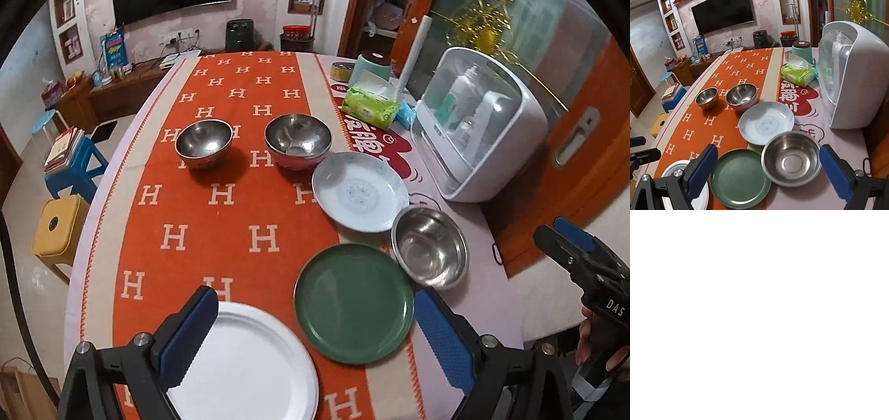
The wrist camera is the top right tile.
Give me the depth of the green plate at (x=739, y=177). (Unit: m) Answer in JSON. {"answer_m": 0.317}
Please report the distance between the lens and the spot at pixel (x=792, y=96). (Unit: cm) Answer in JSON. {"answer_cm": 51.7}
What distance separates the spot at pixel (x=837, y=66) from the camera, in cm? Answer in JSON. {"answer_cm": 26.4}
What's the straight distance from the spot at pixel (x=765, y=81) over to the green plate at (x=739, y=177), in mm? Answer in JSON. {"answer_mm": 441}
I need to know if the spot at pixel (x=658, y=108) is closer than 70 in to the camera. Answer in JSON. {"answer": false}
